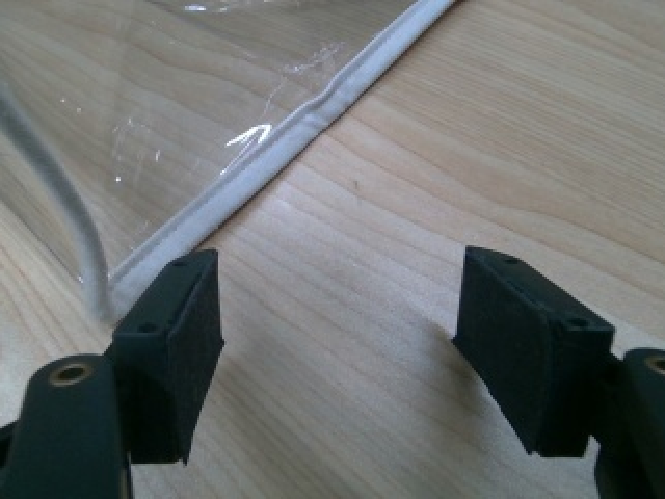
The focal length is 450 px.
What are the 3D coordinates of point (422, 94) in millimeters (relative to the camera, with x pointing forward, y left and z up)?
(164, -32, 56)

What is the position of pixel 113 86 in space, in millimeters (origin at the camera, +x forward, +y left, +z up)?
(166, 83, 62)

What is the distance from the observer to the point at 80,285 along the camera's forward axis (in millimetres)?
121

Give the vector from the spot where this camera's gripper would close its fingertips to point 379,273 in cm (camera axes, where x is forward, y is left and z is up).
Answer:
(1.2, -1.1, 0.0)

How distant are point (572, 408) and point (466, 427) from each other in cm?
4.1

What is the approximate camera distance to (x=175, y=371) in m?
0.065

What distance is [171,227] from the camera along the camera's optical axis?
130mm

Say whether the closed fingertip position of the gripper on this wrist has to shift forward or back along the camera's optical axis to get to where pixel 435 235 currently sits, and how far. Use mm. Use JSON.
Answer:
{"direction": "forward", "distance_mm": 19}

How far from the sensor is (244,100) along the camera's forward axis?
0.162 metres

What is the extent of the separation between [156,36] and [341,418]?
16.7cm

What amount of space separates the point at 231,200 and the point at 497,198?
0.081 meters

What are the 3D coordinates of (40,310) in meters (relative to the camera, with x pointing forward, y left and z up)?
(0.117, 0.079, -0.017)

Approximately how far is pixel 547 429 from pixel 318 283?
0.221 ft

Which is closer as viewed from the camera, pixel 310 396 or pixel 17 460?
pixel 17 460

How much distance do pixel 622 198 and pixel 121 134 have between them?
162 millimetres

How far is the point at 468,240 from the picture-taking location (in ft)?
0.429

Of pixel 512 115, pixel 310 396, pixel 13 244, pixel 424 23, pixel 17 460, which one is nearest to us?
pixel 17 460

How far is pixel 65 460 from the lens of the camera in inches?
1.78

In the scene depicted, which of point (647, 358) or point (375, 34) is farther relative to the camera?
point (375, 34)

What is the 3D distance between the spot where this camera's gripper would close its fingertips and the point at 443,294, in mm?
29

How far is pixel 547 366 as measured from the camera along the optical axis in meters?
0.066

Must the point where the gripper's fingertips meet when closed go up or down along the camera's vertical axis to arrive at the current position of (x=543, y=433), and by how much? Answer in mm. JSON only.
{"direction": "down", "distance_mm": 21}

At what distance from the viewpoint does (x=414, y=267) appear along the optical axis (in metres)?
0.126

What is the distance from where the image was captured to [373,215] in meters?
0.135

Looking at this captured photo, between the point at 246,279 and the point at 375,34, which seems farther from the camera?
the point at 375,34

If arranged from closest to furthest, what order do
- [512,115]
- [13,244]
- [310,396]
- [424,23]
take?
[310,396] → [13,244] → [512,115] → [424,23]
